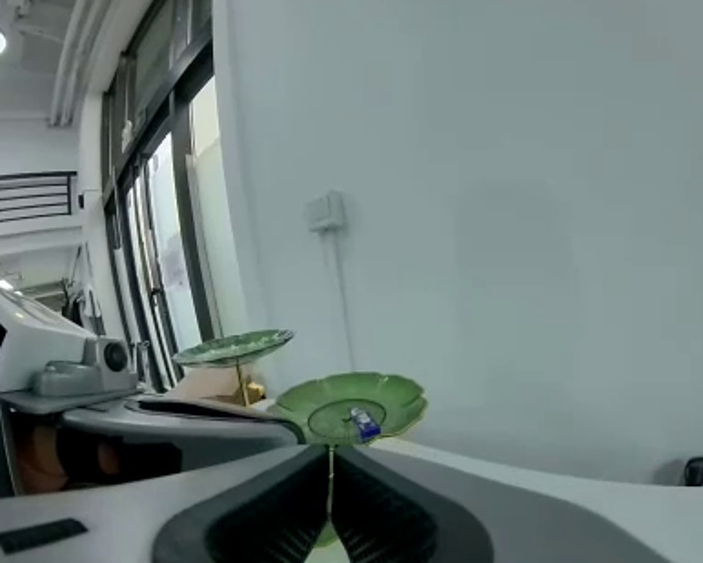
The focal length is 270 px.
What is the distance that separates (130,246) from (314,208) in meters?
3.05

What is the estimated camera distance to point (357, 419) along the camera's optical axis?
293 mm

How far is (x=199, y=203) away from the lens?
164.1cm

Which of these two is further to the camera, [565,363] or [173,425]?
[565,363]

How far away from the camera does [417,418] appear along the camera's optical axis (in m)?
0.26

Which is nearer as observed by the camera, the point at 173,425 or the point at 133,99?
the point at 173,425

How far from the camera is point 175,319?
79.69 inches

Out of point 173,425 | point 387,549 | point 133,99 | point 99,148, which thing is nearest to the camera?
point 387,549

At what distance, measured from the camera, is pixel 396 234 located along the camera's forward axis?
1.913 ft

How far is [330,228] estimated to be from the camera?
0.67 m

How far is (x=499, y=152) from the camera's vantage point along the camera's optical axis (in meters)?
0.45

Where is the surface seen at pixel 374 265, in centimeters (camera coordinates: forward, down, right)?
(62.0, -3.7, 5.1)

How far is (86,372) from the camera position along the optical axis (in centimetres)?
9.9

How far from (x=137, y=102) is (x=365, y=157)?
3.47 metres

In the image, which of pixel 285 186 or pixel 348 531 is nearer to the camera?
pixel 348 531

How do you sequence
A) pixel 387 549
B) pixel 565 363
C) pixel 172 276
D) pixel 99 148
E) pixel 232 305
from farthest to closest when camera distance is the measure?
pixel 99 148
pixel 172 276
pixel 232 305
pixel 565 363
pixel 387 549

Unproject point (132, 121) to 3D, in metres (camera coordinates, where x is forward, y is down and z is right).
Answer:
(2.093, -1.663, -2.120)

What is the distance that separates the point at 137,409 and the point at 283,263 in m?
0.69

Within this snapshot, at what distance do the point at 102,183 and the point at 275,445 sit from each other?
4862mm

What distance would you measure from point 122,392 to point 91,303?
13.911ft

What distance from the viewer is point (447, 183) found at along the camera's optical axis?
51.1 centimetres

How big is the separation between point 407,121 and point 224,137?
2.071 ft

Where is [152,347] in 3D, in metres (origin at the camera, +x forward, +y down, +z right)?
(2.565, 0.687, -2.223)
